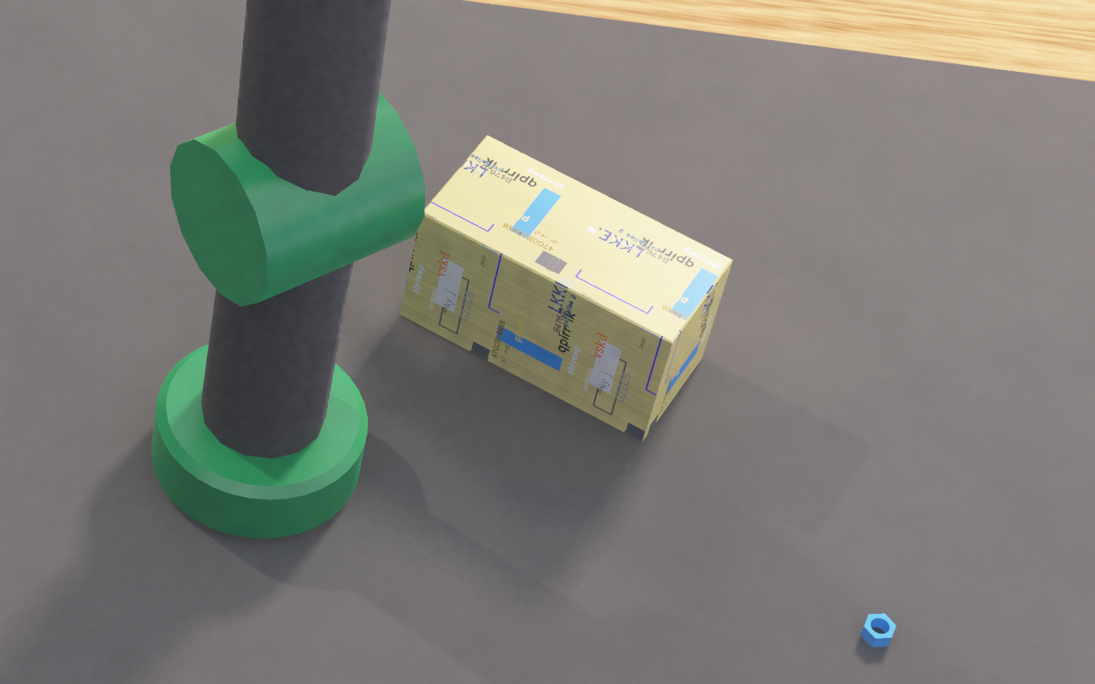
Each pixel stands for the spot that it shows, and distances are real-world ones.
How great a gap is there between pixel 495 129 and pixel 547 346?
168mm

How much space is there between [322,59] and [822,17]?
1735 millimetres

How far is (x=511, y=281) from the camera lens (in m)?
1.36

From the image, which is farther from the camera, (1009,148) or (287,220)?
(1009,148)

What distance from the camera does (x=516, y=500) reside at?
1.35 meters

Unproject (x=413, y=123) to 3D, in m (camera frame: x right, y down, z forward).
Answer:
(-0.065, -0.106, 1.498)

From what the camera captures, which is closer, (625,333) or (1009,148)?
(625,333)

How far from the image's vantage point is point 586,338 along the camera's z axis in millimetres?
1362

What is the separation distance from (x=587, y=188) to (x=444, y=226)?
7.2 cm

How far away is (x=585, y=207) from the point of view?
1.38 m

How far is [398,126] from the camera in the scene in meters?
1.21

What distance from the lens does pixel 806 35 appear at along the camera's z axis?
2.80 m

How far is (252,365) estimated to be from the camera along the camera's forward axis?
1.26m

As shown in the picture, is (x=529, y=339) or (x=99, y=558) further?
(x=529, y=339)

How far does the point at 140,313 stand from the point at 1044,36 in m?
1.63

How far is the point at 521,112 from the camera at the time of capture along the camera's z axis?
151.6 cm

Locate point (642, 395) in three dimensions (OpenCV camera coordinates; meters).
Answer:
(0.042, 0.024, 1.368)
